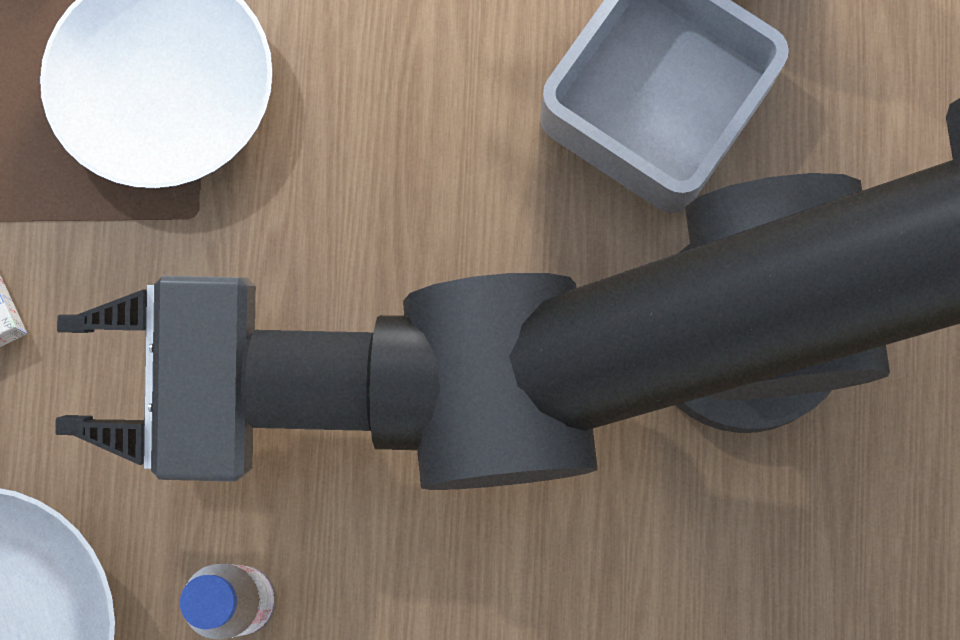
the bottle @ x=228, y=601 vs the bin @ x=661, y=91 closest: The bottle
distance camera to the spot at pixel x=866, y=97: 103.1 cm
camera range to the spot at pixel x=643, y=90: 102.9 cm
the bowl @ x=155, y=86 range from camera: 102.8 cm
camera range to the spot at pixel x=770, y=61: 100.2 cm
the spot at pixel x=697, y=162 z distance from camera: 102.0 cm
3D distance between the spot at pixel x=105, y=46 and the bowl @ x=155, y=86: 4.3 cm
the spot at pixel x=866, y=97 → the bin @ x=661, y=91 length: 14.0 cm
